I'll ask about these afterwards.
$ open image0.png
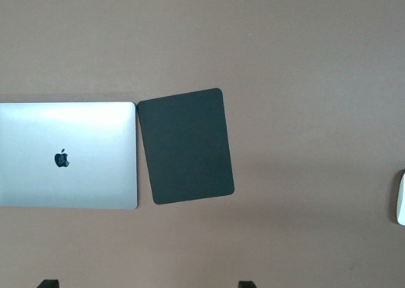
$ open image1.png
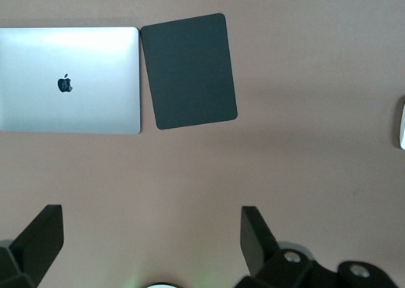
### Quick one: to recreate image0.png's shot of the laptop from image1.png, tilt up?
yes

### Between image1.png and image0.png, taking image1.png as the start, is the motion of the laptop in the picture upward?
no

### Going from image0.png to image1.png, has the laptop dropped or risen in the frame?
risen

